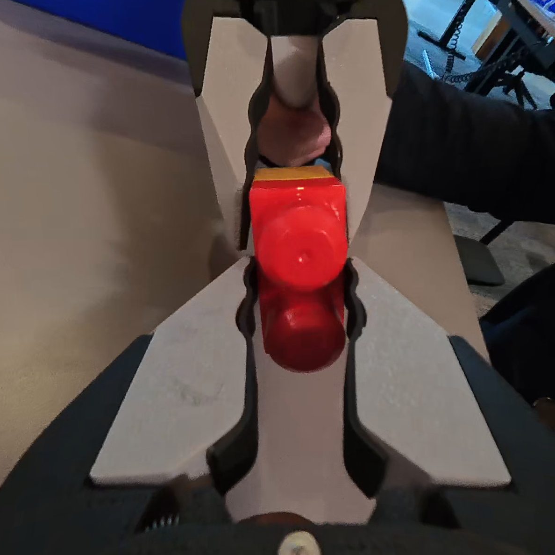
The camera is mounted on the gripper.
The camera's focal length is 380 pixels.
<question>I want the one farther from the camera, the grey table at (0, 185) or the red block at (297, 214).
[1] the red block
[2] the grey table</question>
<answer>2</answer>
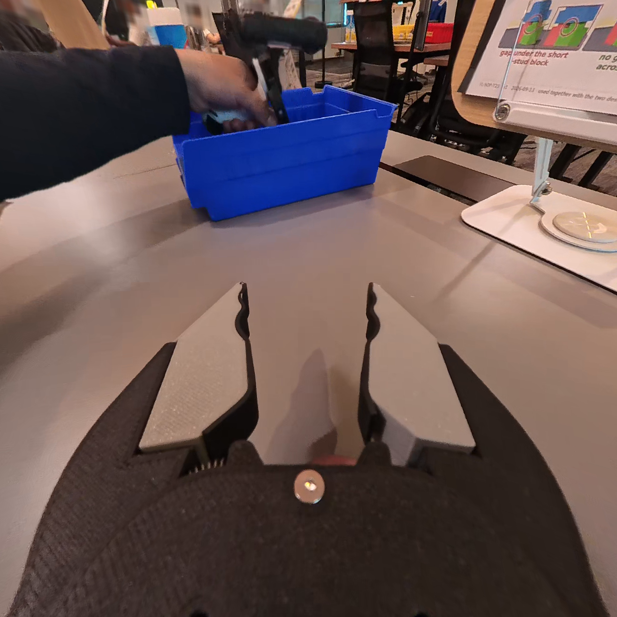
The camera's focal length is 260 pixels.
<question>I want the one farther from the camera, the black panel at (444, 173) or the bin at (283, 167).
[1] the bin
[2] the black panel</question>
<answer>2</answer>
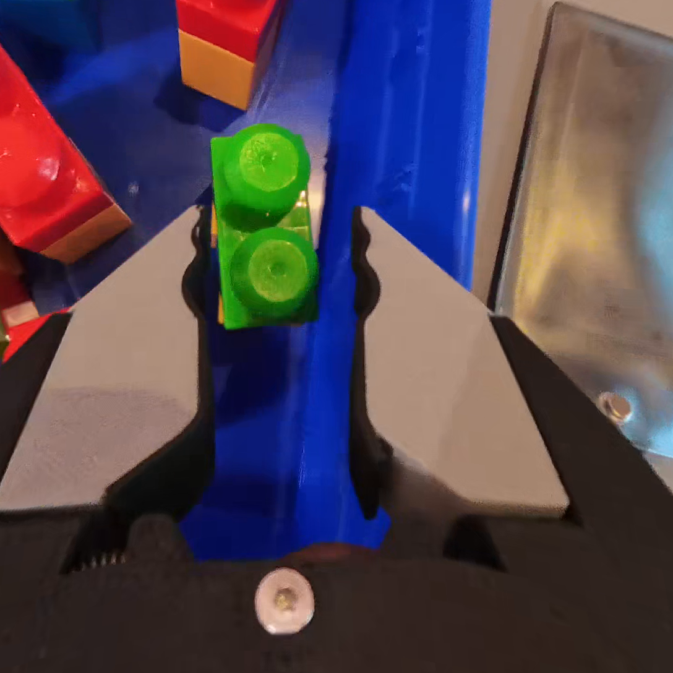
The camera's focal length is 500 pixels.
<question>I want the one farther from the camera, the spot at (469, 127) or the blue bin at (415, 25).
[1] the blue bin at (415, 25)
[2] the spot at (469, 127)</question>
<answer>1</answer>
